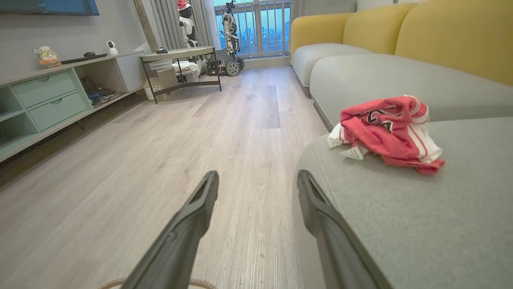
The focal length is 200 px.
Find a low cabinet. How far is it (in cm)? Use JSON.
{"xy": [48, 96], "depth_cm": 124.6}
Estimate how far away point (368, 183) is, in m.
0.312
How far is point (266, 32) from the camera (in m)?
3.524
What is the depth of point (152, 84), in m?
2.147
